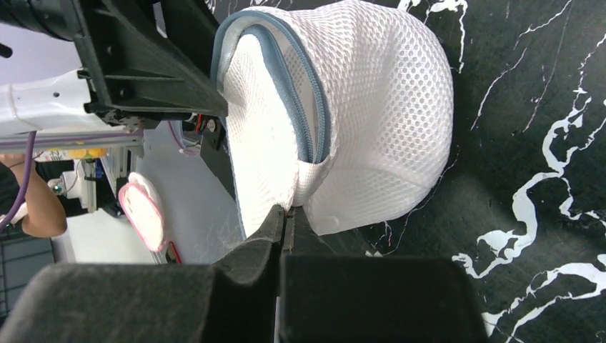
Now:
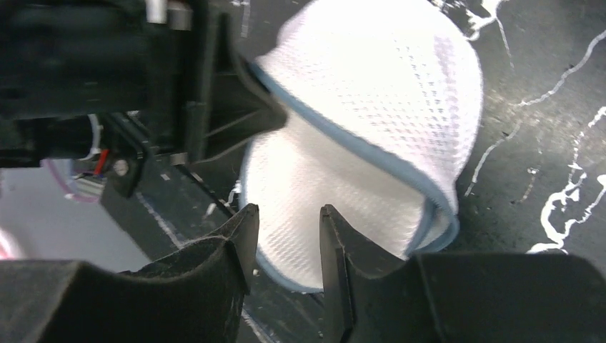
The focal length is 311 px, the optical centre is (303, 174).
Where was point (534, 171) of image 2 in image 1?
[537, 100]
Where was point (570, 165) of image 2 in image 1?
[575, 90]
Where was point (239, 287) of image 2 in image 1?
on the gripper
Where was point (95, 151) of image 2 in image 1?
[194, 115]
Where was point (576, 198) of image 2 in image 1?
[579, 124]
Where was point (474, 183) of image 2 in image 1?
[478, 116]
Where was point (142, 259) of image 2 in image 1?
[229, 198]
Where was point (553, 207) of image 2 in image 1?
[555, 135]
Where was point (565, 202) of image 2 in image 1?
[568, 129]
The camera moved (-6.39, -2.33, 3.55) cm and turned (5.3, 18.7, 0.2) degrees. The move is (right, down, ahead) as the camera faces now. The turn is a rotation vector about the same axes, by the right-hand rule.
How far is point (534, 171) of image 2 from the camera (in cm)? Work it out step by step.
In image 1: (537, 100)
Lens distortion: small
With the camera's turn undone = (537, 100) rotated by (-5.3, -18.7, -0.2) degrees = (403, 139)
Disparity in x = 403 - 534 = -131 px
Pixels from centre = 403 - 303 = 100 px
Depth = (focal length * move right - pixels from centre * move ahead) / disparity = (311 * (-6.39) - 100 * 3.55) / (-131) = (-1987.29 - 355) / (-131) = -2342.29 / (-131) = 17.9 cm
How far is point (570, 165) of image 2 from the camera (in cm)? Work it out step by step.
In image 1: (575, 90)
Lens distortion: small
With the camera's turn undone = (575, 90) rotated by (-5.3, -18.7, -0.2) degrees = (429, 132)
Disparity in x = 429 - 570 = -141 px
Pixels from centre = 429 - 303 = 126 px
Depth = (focal length * move right - pixels from centre * move ahead) / disparity = (311 * (-6.39) - 126 * 3.55) / (-141) = (-1987.29 - 447.3) / (-141) = -2434.59 / (-141) = 17.3 cm
